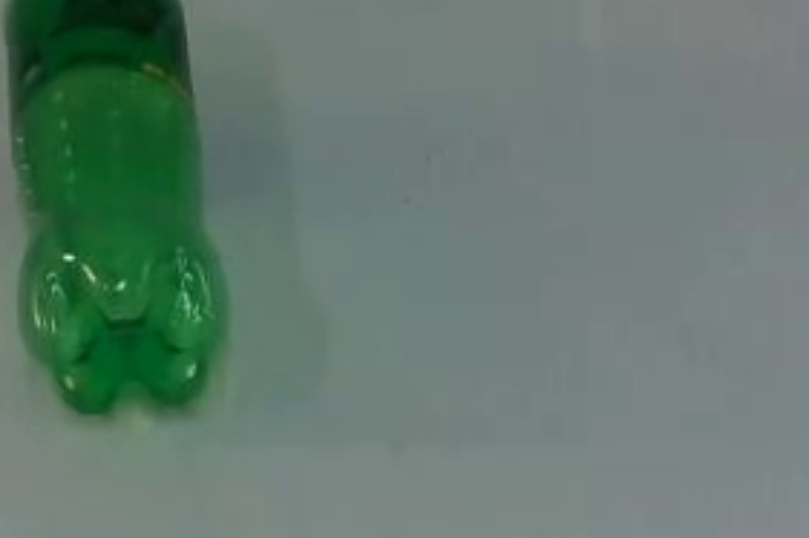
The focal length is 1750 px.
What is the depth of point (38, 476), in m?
0.511
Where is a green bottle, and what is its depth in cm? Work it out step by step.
Pixel: (119, 274)
Edges: (15, 144), (196, 135)
Size in pixels = sqrt((196 - 15)^2 + (144 - 135)^2) = 181 px
Real size ≈ 5.6 cm
Depth = focal length * real size / size in pixels = 1750 * 5.6 / 181 = 54.1 cm
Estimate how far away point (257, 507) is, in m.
0.500
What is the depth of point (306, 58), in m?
0.636
